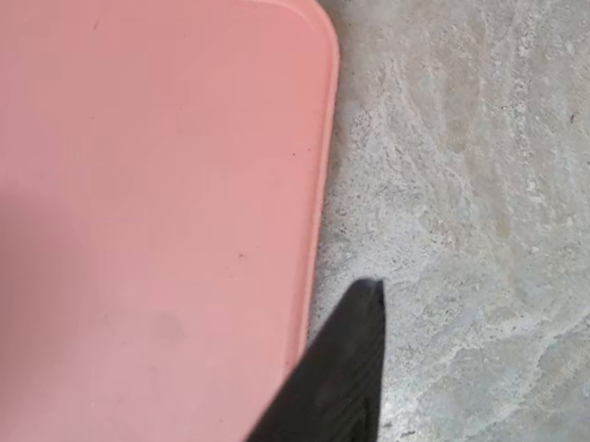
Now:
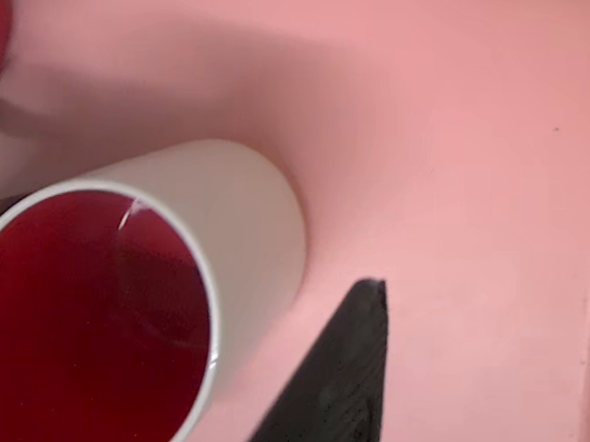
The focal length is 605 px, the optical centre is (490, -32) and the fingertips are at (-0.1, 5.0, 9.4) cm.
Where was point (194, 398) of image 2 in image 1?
out of view
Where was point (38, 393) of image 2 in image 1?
out of view
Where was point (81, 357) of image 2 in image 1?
out of view
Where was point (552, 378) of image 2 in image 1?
out of view
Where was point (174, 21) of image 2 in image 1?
out of view
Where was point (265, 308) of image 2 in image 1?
out of view
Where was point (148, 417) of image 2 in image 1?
out of view
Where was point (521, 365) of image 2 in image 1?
out of view
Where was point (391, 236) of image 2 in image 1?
[59, 394]
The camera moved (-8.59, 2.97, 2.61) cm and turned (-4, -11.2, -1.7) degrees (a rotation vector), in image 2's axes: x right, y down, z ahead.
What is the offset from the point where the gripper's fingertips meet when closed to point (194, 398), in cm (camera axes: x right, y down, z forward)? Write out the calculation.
Same point in image 1: out of view, so can't triangulate
Depth by eye ≈ 21.5 cm
Right of the camera ≈ -10.4 cm
Down from the camera ≈ 14.2 cm
From the fingertips = (right, down, depth) − fingertips = (-10.4, 14.2, 21.5) − (-0.1, 5.0, 9.4) = (-10.3, 9.2, 12.1) cm
Would closing now pinch that exact spot? no
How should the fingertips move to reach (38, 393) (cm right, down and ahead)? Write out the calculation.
Same point in image 1: out of view, so can't triangulate
Depth by eye ≈ 20.3 cm
Right of the camera ≈ -15.2 cm
Down from the camera ≈ 13.3 cm
From the fingertips = (right, down, depth) − fingertips = (-15.2, 13.3, 20.3) − (-0.1, 5.0, 9.4) = (-15.1, 8.3, 10.9) cm
Would closing now pinch that exact spot? no
